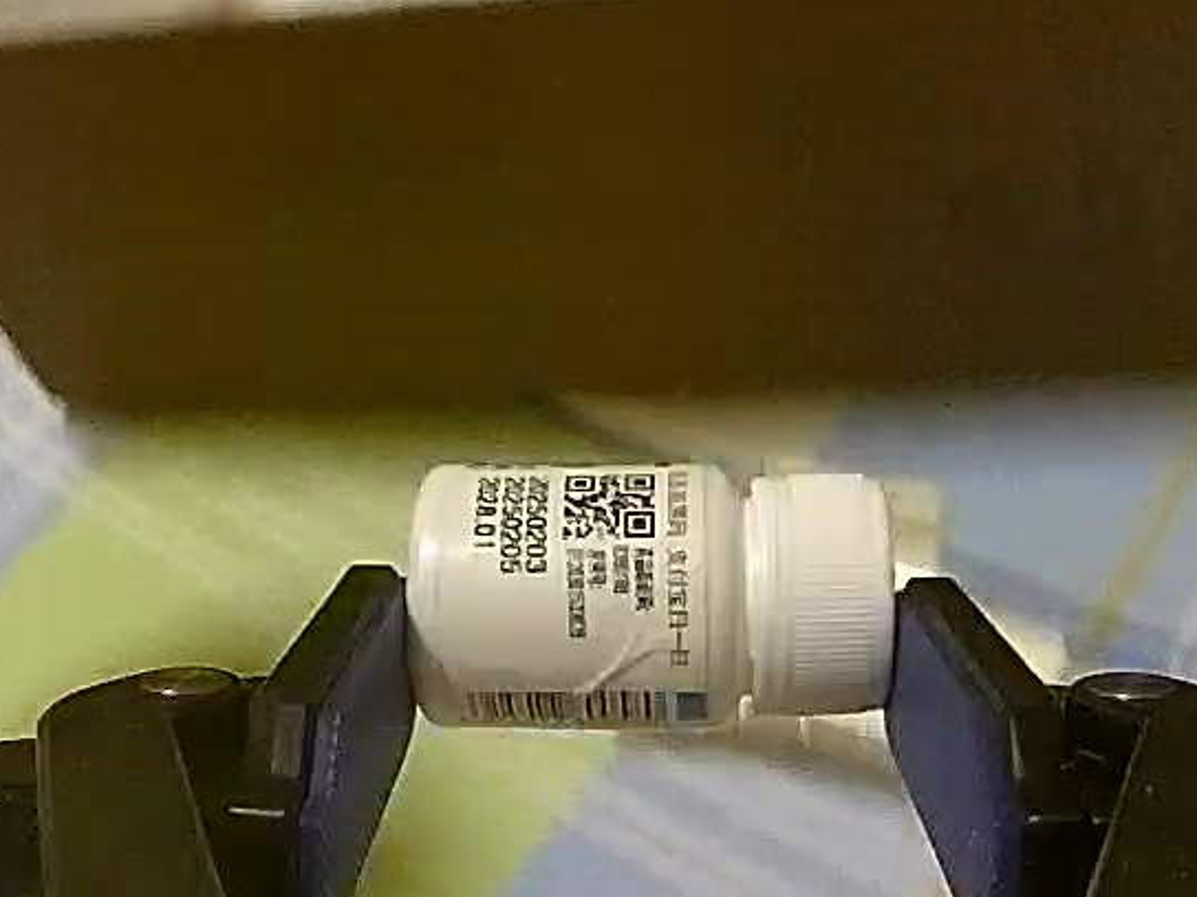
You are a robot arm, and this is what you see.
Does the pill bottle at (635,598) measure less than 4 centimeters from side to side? Yes.
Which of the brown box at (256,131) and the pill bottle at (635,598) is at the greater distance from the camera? It would be the brown box.
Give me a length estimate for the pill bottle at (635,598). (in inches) It's 1.6 inches long.
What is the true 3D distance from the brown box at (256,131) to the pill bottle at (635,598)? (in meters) Around 0.187 meters, point to point.
